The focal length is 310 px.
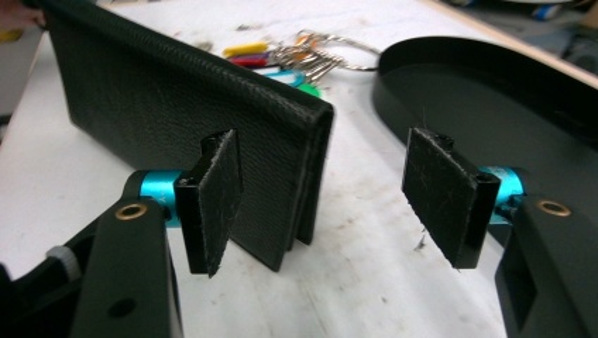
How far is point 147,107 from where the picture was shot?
0.164 metres

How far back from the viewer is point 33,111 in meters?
0.250

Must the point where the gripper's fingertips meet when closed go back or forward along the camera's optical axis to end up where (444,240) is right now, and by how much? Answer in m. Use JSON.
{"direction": "back", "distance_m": 0.026}

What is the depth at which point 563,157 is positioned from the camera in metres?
0.226

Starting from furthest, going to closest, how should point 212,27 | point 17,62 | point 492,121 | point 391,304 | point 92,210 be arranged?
point 17,62 > point 212,27 > point 492,121 > point 92,210 > point 391,304

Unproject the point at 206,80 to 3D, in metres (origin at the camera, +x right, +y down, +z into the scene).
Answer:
(-0.038, -0.036, 0.126)

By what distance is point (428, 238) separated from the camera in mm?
176

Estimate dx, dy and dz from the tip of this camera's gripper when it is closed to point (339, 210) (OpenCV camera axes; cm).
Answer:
(1.6, 1.9, 7.6)

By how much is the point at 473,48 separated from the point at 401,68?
70 mm

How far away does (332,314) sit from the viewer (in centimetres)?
14.5

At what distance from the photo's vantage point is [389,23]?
406 mm

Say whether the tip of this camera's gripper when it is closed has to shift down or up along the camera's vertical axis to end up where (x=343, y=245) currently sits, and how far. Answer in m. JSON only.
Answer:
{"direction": "down", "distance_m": 0.037}

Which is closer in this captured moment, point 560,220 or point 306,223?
point 560,220

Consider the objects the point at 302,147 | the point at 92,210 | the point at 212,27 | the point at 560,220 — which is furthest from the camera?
the point at 212,27

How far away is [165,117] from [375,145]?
147 millimetres

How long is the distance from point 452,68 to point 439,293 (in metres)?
0.245

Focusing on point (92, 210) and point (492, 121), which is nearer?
point (92, 210)

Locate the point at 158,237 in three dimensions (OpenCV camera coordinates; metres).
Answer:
(-0.028, 0.014, 0.061)

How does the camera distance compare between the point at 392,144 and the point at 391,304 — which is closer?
the point at 391,304

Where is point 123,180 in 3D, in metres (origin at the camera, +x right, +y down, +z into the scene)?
(-0.116, 0.008, 0.201)

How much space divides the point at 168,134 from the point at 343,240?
0.112 m

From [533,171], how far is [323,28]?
0.281 meters

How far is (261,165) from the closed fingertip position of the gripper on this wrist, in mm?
29

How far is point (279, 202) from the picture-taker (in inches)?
5.39

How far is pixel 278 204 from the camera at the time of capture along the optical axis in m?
0.138

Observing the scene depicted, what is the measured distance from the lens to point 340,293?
153 mm

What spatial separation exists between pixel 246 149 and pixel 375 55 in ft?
0.861
